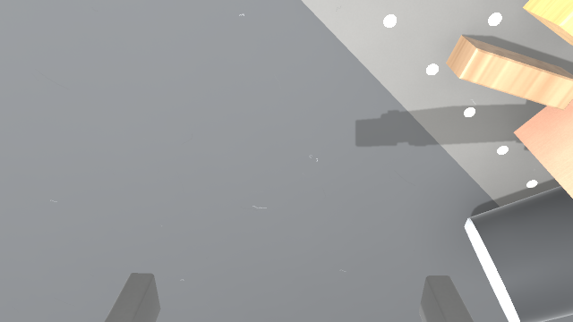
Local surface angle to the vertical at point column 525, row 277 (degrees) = 50 degrees
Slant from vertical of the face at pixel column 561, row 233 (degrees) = 23 degrees
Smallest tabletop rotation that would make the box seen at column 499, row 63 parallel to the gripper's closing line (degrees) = 16 degrees
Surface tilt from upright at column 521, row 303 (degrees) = 72 degrees
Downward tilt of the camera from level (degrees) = 56 degrees
